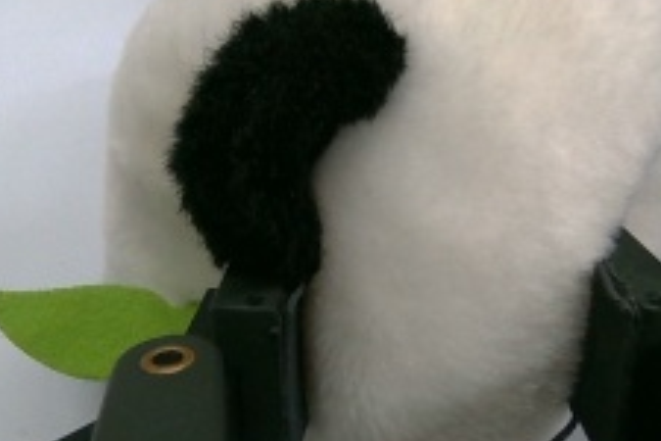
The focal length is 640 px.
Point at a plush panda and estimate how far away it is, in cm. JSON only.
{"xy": [489, 72], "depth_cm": 8.0}
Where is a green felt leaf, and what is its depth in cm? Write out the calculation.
Location: (77, 324)
Edge pixels: (86, 286), (86, 377)
Apparent size = 377 - 286 = 91 px
Real size ≈ 1.8 cm
Depth = focal length · real size / apparent size = 640 · 1.8 / 91 = 12.7 cm
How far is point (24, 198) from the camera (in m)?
0.19
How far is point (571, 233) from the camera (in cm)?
8.2
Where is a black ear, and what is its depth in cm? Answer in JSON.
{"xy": [301, 72], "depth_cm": 8.2}
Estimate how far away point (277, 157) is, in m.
0.09
